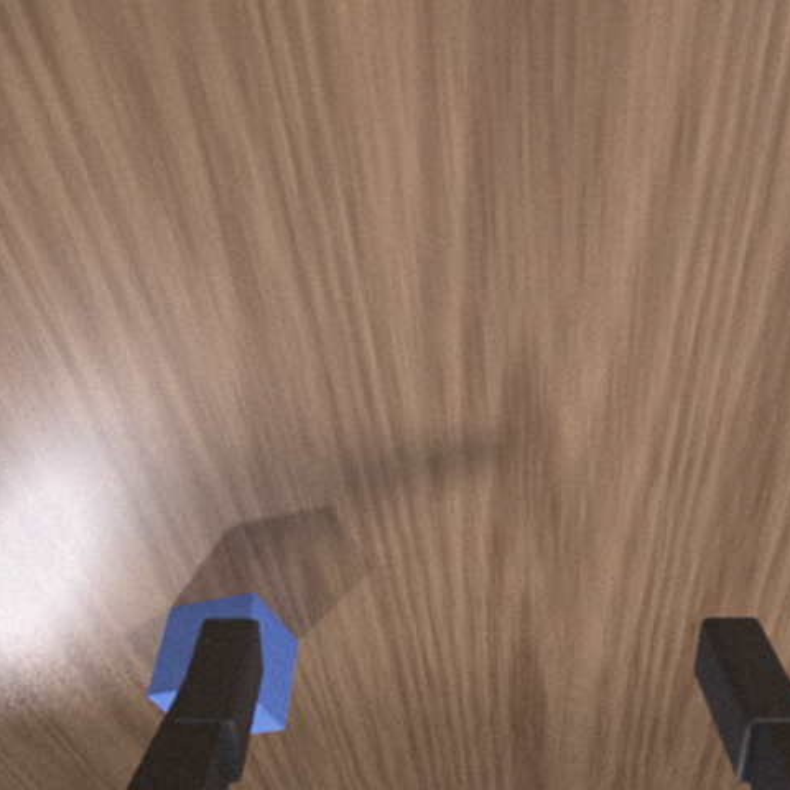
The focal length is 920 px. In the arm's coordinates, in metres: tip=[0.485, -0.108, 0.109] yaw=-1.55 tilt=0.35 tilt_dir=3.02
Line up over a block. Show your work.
Block: pixel (274, 652)
Where the gripper would land: (478, 336)
Gap right in the picture: about -0.054 m
Gap up in the picture: about -0.115 m
Picture right, in the arm's axes = (cos(yaw), sin(yaw)) = (cos(-1.55), sin(-1.55)) = (0.021, -1.000)
Picture up, in the arm's axes = (-sin(yaw), cos(yaw)) = (1.000, 0.021)
Move = gap right * picture right + gap up * picture up = -0.054 * (0.021, -1.000) + (-0.115) * (1.000, 0.021) = (-0.116, 0.052) m
Target = tip + move = (0.485, -0.108) + (-0.116, 0.052) = (0.369, -0.056) m
Length of the move = sqrt((-0.116)^2 + 0.052^2) = 0.127 m
Lined up before moving (within 0.02 m)? 0.127 >= 0.02, so no
